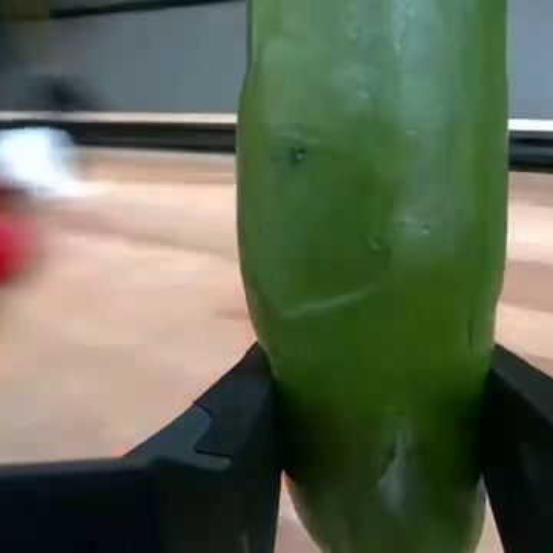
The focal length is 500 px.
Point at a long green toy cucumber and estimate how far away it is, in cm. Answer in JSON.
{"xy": [370, 140], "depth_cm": 7.2}
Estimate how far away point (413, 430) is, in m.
0.084
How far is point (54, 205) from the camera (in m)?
0.512
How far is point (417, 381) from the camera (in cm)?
8.2
